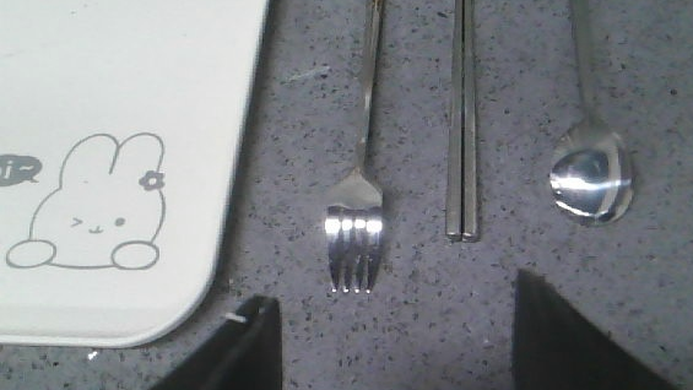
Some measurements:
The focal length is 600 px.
Operator: need to line up on the white plate at column 135, row 7, how much each way
Tell me briefly.
Robot: About 14.8 cm to the left and 3.7 cm up.
Operator: How far left/right must the TCP travel to sit in line with the fork at column 352, row 222? Tell me briefly.
Robot: 2.0 cm to the left or so.
Operator: For this image, determine the depth of the white plate at column 135, row 7. Answer in a sentence.
Robot: The camera is 34.4 cm from the white plate at column 135, row 7.
